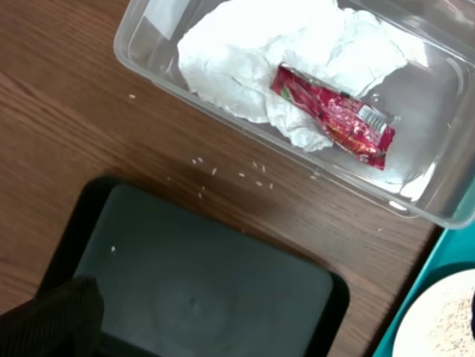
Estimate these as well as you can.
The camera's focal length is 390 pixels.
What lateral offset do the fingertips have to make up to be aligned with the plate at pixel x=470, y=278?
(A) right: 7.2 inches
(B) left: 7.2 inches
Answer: (A)
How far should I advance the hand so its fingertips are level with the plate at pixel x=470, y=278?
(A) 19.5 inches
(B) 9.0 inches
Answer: (B)
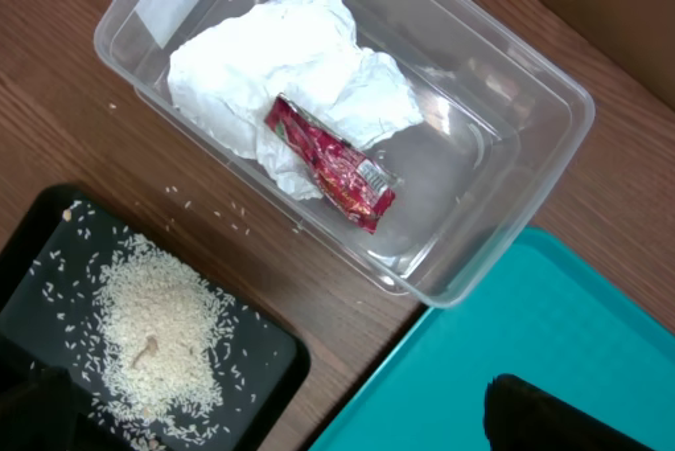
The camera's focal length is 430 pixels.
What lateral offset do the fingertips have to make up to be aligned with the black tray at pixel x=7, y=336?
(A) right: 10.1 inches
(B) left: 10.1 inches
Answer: (B)
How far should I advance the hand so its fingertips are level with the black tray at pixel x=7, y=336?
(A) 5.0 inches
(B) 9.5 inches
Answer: (B)
